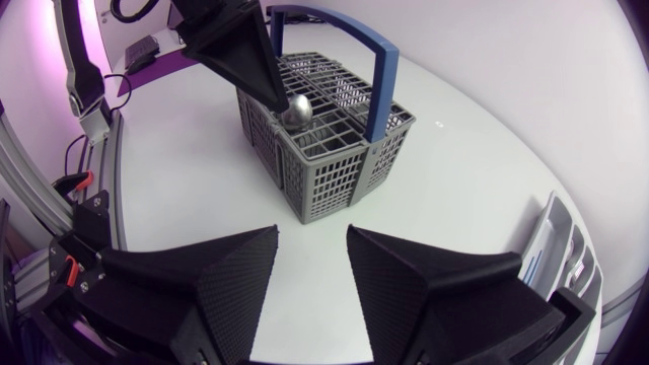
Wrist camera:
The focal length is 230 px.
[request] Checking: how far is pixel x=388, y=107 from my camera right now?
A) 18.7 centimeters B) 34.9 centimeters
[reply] A)
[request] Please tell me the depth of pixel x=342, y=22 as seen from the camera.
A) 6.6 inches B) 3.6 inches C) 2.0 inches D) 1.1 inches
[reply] A)
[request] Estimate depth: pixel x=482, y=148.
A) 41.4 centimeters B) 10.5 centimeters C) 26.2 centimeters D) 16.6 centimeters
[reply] A)
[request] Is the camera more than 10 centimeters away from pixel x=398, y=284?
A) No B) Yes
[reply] A)
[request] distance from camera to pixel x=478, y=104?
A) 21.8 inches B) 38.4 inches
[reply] A)
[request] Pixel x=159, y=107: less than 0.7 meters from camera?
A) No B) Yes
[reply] B)
